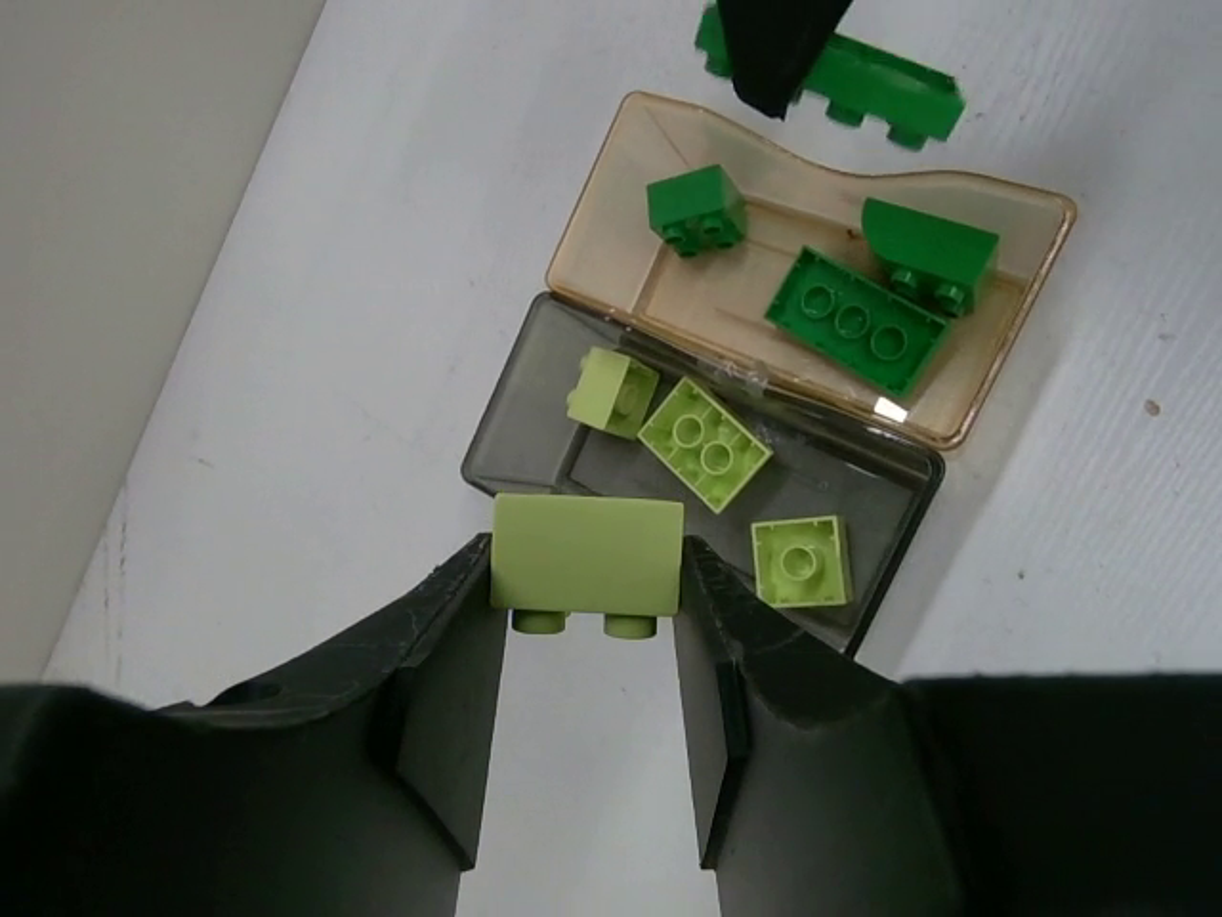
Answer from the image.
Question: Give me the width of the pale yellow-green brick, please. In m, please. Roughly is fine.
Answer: 0.02 m.

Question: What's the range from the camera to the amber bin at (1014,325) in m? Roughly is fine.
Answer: 0.26 m.

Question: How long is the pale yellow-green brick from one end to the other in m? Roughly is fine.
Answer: 0.03 m.

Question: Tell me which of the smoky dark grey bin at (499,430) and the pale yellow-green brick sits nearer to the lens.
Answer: The pale yellow-green brick.

